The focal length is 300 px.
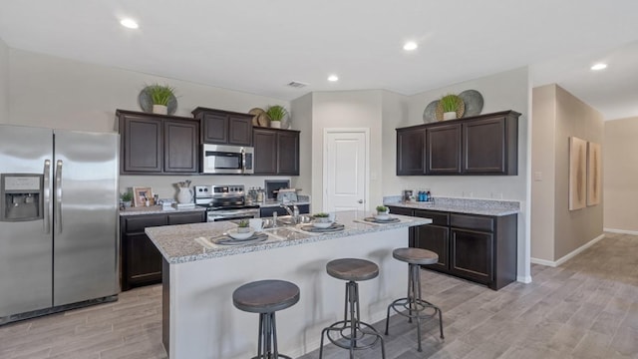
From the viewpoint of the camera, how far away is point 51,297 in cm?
295

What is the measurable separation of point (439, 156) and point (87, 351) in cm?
460

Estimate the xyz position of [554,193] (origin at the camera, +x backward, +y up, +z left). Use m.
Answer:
(-4.55, -0.22, -3.53)

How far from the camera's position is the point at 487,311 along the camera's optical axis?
10.1 ft

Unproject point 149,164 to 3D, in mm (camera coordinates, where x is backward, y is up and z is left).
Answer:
(-4004, 203, 2236)

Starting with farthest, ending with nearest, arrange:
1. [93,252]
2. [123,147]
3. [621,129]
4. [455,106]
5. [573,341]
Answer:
[621,129] > [455,106] > [123,147] > [93,252] > [573,341]

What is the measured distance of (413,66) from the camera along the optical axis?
4.01 meters

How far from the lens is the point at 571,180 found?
493cm

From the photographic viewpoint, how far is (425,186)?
5.18 m

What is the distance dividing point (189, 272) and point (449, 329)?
7.42ft

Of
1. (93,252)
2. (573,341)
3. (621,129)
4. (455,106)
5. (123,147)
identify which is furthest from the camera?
(621,129)

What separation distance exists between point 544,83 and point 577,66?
0.61 metres

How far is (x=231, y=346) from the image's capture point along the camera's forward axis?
82.4 inches

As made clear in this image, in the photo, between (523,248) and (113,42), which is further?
(523,248)

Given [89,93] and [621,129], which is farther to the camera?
[621,129]

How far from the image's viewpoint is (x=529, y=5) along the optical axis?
256cm

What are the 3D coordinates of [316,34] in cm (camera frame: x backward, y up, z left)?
(-313, 149, 3)

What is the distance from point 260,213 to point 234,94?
6.89ft

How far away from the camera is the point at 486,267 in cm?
369

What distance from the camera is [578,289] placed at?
3.69 meters

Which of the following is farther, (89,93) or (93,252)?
(89,93)

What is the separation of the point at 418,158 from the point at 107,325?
4462 millimetres

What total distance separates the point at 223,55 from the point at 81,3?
1.38m
